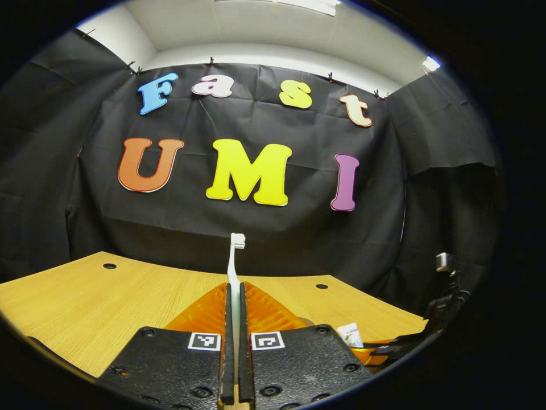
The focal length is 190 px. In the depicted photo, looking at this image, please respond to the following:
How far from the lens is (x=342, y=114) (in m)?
0.907

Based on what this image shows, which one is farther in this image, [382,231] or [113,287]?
[382,231]

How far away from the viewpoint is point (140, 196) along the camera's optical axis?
585 millimetres

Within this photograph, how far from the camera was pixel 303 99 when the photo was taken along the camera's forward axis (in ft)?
2.840

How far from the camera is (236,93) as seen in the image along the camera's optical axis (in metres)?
0.787

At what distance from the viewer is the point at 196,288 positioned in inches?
18.87

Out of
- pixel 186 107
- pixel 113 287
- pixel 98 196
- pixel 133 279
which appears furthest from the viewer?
pixel 186 107

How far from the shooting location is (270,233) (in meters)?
0.723

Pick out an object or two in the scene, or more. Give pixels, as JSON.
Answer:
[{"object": "toothbrush", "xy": [234, 267]}, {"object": "table", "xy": [91, 301]}]

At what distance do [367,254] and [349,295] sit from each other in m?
0.288

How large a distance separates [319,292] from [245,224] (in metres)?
0.416

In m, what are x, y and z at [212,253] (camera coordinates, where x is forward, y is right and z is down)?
(0.658, -0.229, 0.214)

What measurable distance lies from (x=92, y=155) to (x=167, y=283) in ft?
2.434

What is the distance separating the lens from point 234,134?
746 mm

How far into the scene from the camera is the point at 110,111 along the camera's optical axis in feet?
1.782

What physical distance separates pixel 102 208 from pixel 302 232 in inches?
34.29

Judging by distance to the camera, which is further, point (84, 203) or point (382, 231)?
point (382, 231)

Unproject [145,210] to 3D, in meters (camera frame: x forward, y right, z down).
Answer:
(0.587, -0.493, 0.021)
